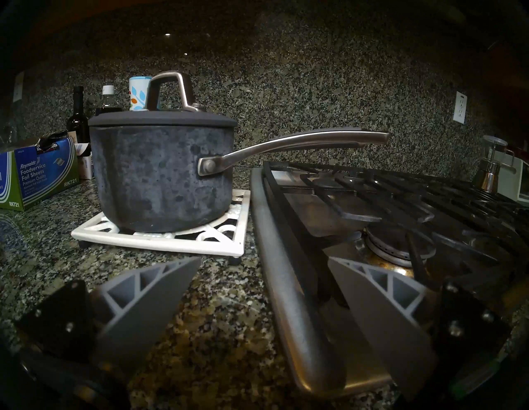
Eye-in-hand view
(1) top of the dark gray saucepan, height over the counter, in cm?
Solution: 12.7cm.
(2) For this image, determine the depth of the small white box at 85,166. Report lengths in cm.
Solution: 36.5cm.
